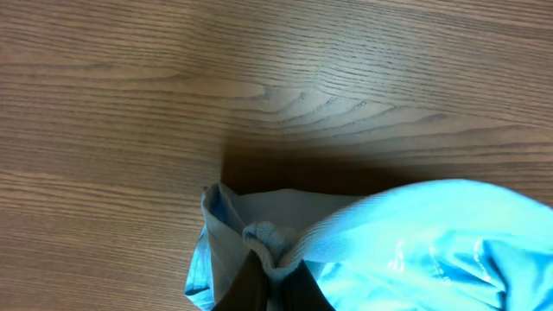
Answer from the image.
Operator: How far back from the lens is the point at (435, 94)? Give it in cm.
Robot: 28.3 cm.
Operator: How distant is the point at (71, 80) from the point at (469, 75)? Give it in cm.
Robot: 39.4 cm.
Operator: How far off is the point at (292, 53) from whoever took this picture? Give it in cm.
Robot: 27.1 cm.
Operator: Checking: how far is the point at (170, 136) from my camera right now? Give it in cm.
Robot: 28.3 cm.
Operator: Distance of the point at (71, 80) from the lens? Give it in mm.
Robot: 269 mm.
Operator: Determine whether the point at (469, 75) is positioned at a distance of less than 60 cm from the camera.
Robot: Yes.
